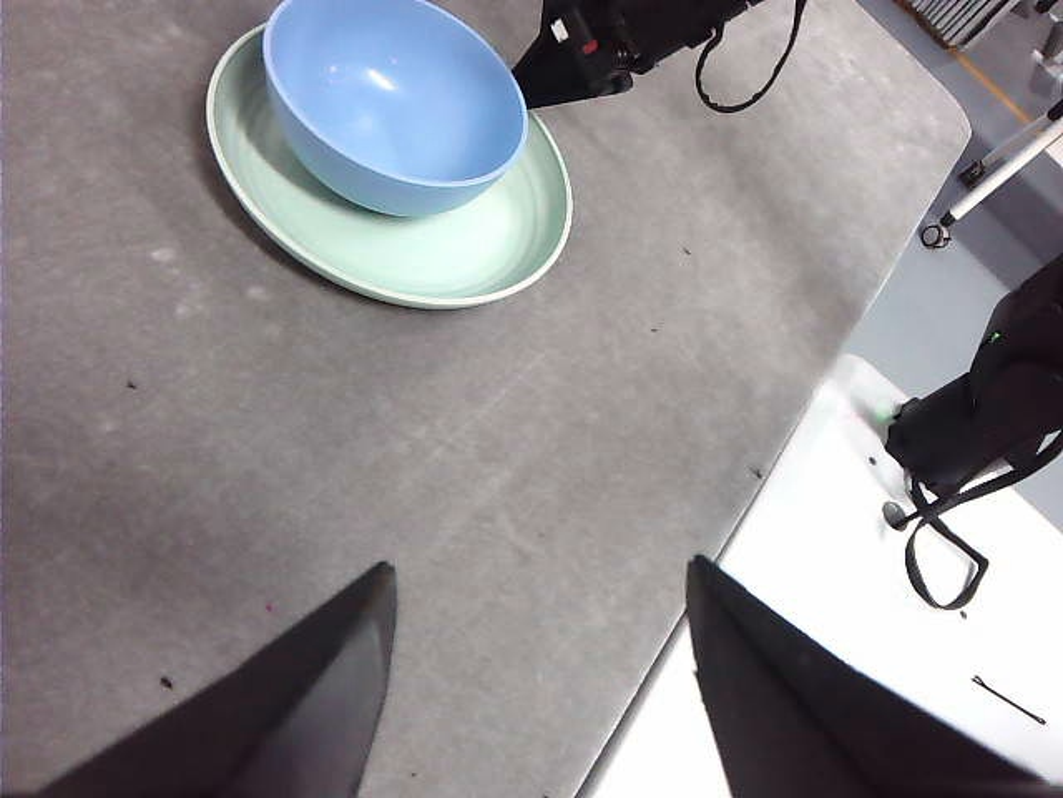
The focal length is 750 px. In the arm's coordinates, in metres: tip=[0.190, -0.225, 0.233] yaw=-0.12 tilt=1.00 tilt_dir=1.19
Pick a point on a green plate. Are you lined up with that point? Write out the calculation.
Green plate: pixel (467, 256)
Where the gripper would land if lowered vertically: (344, 767)
Offset right in the image ≈ 0.028 m
Offset up in the image ≈ 0.259 m
Image right, in the arm's axes = (cos(yaw), sin(yaw)) = (cos(-0.12), sin(-0.12)) = (0.993, -0.120)
Image up, in the arm's axes = (-sin(yaw), cos(yaw)) = (0.120, 0.993)
Move = offset right × image right + offset up × image up = 0.028 × (0.993, -0.120) + 0.259 × (0.120, 0.993) = (0.059, 0.254) m
New position = tip + move = (0.190, -0.225) + (0.059, 0.254) = (0.249, 0.029) m
Length of the move = √(0.059² + 0.254²) = 0.261 m
Lined up (within 0.02 m)? 0.261 ≥ 0.02, so no
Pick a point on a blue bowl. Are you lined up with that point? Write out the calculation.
Blue bowl: pixel (396, 103)
Where the gripper would land if lowered vertically: (344, 767)
Offset right in the image ≈ -0.025 m, ignoring height (the point only appears right of the landing spot because of the viewpoint)
Offset up in the image ≈ 0.351 m
Image right, in the arm's axes = (cos(yaw), sin(yaw)) = (cos(-0.12), sin(-0.12)) = (0.993, -0.120)
Image up, in the arm's axes = (-sin(yaw), cos(yaw)) = (0.120, 0.993)
Move = offset right × image right + offset up × image up = -0.025 × (0.993, -0.120) + 0.351 × (0.120, 0.993) = (0.017, 0.352) m
New position = tip + move = (0.190, -0.225) + (0.017, 0.352) = (0.207, 0.127) m
Length of the move = √(0.017² + 0.352²) = 0.352 m
Lined up (within 0.02 m)? 0.352 ≥ 0.02, so no
